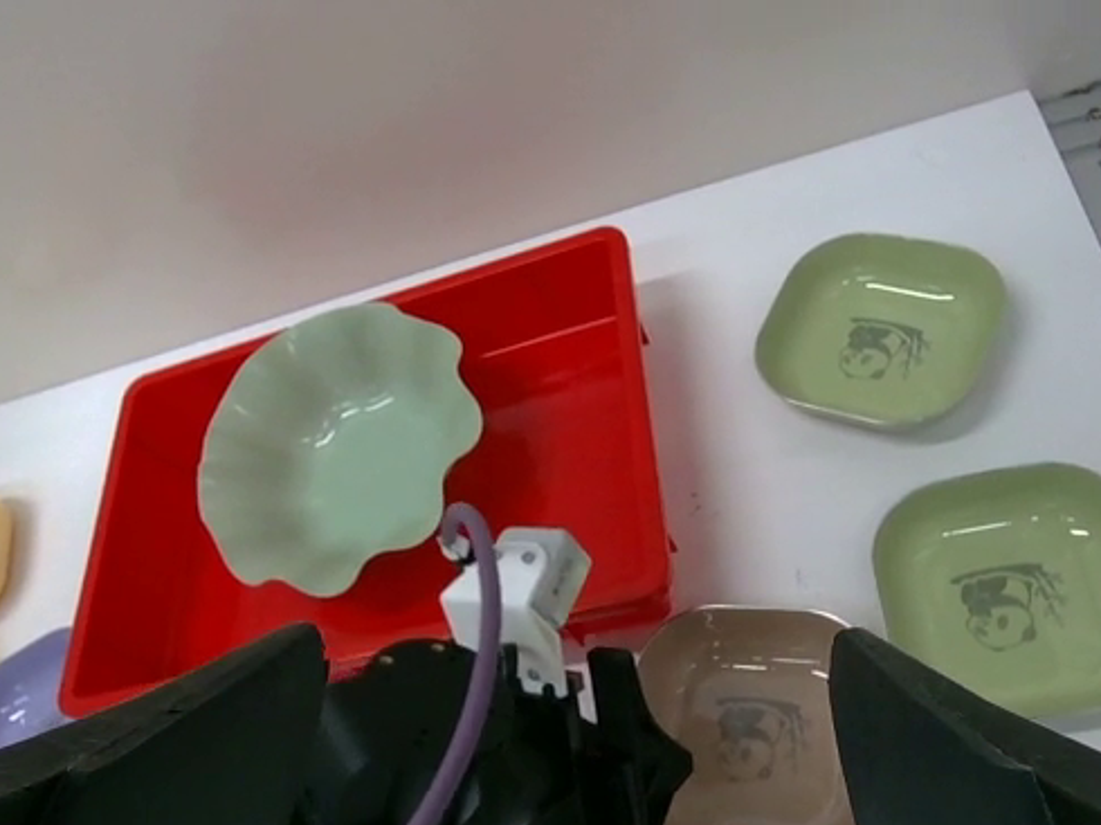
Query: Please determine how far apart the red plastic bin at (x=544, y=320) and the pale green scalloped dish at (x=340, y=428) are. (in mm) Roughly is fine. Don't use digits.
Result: one hundred eighty millimetres
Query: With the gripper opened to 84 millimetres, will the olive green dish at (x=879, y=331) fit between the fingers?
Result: nope
